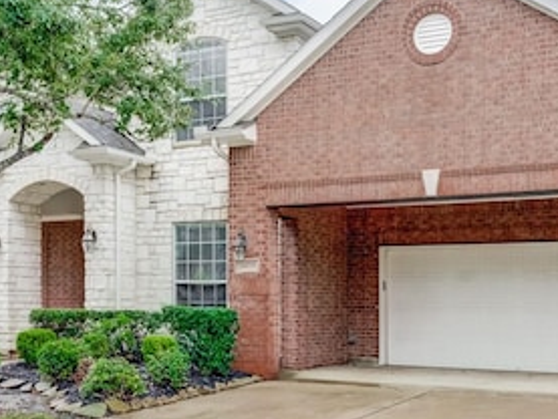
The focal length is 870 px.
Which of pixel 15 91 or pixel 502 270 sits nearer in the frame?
pixel 15 91

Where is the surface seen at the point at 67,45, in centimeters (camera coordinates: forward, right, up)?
(989, -243, 188)

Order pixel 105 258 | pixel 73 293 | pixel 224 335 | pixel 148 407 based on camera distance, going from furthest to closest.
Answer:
pixel 73 293, pixel 105 258, pixel 224 335, pixel 148 407

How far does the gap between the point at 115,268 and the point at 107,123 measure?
9.78 ft

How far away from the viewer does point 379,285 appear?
15.8 metres

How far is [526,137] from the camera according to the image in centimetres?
1171

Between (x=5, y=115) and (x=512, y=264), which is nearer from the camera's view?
(x=5, y=115)

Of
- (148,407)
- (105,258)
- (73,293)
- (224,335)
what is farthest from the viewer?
(73,293)

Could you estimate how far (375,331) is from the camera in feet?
51.7

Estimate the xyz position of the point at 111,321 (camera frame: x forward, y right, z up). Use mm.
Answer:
(13140, -2543, -1697)

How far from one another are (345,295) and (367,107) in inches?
167

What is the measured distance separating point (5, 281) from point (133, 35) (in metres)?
7.16

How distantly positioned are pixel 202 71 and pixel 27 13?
7407 millimetres

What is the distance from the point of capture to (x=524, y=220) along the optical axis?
1473cm

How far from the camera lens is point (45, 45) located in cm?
969

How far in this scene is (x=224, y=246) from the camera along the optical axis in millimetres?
15776

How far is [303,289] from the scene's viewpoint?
14.4m

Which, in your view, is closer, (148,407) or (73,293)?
(148,407)

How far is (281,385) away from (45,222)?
7.82m

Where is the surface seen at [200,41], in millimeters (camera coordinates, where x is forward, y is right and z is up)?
(16409, -1489, 3171)

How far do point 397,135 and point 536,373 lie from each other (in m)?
4.76

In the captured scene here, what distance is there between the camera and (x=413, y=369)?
14.9m

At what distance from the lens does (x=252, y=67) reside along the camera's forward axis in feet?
52.2
